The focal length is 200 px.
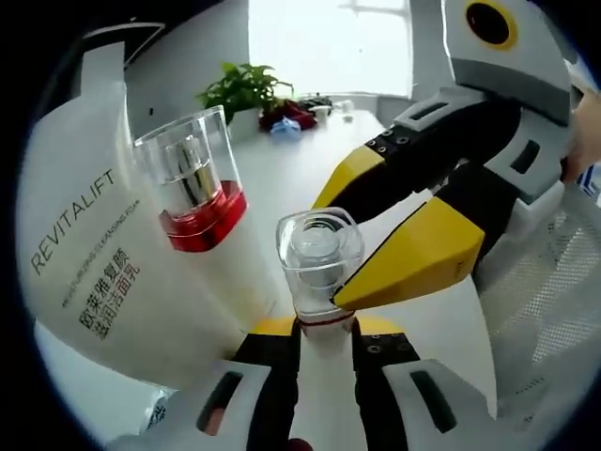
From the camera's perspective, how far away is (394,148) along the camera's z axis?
76 millimetres

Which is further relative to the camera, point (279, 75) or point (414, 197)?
point (279, 75)

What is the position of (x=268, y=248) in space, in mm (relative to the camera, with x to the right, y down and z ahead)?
(-63, 21, 236)

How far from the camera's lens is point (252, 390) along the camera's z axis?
4.6 centimetres

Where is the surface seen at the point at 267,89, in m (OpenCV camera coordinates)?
(-0.220, -0.588, 0.650)

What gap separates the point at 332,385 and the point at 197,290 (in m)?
0.123

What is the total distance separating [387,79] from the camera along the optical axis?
1496 millimetres

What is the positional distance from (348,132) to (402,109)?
27.92 inches

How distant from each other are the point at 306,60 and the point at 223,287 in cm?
221.6

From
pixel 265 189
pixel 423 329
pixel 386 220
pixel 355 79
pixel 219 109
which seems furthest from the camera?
pixel 355 79

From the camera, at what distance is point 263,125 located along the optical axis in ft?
2.623

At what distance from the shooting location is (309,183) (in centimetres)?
36.1

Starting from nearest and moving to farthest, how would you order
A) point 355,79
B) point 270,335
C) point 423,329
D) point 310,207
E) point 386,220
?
point 270,335, point 423,329, point 386,220, point 310,207, point 355,79

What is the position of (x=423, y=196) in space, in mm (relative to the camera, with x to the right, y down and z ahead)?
(184, -61, 314)

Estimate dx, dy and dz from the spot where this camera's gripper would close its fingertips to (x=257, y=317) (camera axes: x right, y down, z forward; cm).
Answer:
(-3.5, 0.1, -1.8)

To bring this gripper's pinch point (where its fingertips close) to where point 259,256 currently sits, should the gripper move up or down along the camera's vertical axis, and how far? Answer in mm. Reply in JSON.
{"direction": "up", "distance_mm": 37}

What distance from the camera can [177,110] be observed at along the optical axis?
5.563ft

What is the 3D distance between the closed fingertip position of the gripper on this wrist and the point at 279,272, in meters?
0.093

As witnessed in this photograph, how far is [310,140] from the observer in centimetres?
61.6

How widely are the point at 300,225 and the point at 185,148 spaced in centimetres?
5.3

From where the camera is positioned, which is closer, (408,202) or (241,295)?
(241,295)

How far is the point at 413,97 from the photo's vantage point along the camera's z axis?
1.513m

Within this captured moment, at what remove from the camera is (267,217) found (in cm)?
28.5

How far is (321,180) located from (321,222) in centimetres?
31.2

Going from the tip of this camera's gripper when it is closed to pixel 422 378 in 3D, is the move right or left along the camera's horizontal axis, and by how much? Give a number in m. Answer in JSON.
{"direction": "right", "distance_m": 0.039}

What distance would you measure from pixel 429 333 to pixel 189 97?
9.323ft
